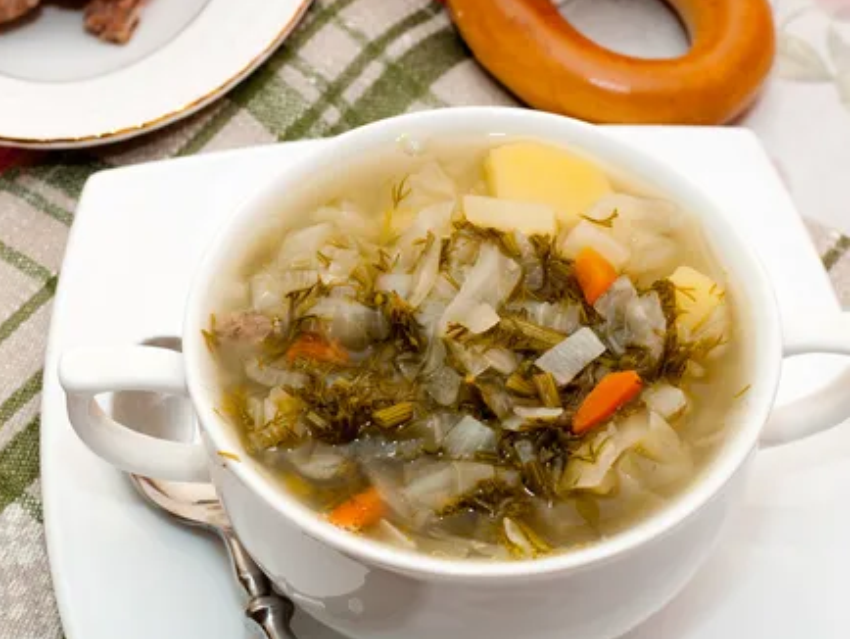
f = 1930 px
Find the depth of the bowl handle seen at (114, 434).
roughly 361mm
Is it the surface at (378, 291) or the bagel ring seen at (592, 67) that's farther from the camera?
the bagel ring seen at (592, 67)
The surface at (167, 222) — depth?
roughly 430mm
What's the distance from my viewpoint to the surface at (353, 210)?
roughly 383mm
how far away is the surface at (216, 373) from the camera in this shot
roughly 355mm
